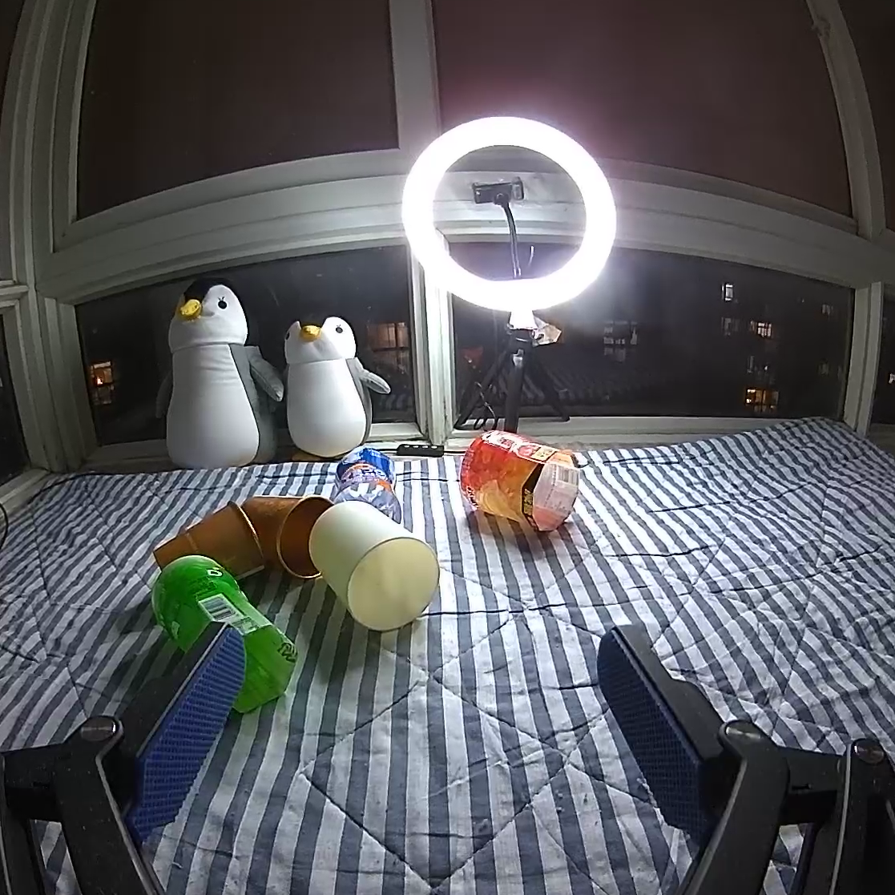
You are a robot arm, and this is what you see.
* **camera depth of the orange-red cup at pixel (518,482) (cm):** 44.8
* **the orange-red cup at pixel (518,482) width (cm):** 8.1
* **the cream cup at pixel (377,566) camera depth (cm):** 33.4
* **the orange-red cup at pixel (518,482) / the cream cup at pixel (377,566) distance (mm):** 175
